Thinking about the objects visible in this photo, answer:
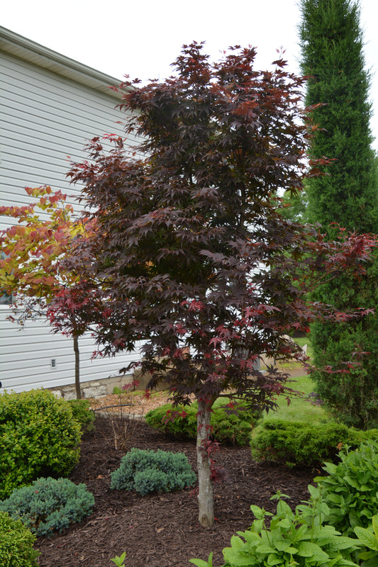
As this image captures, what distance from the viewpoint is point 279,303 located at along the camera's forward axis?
3.04m

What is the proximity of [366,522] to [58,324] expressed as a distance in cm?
267

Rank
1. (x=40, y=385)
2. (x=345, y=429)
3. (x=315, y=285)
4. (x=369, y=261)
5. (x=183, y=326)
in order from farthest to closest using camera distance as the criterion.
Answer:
1. (x=40, y=385)
2. (x=369, y=261)
3. (x=345, y=429)
4. (x=315, y=285)
5. (x=183, y=326)

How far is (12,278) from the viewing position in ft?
17.6

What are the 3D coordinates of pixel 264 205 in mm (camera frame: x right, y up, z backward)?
(630, 656, -3520)

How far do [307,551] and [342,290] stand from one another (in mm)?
4693

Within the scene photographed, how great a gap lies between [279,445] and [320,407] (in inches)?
107

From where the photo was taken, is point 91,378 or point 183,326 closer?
point 183,326

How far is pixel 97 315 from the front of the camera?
350 cm

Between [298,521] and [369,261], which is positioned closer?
[298,521]

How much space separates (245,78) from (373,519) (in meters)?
2.93

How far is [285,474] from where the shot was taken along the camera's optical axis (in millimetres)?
4348

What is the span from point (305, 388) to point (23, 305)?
6.27 metres

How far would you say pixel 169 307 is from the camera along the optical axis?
3.01 meters

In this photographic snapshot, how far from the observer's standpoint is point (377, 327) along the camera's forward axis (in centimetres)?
589

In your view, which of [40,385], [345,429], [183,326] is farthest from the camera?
[40,385]

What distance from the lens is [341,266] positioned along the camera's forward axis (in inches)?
126

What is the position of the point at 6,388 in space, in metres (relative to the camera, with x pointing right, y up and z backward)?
(-3.02, -1.74, -6.97)

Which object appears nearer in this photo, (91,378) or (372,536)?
(372,536)

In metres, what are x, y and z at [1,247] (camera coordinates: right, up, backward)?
(-2.44, 0.47, -5.46)

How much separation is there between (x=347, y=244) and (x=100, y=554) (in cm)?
289

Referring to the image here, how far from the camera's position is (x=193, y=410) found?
5754 millimetres

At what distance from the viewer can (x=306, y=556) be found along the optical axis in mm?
1803
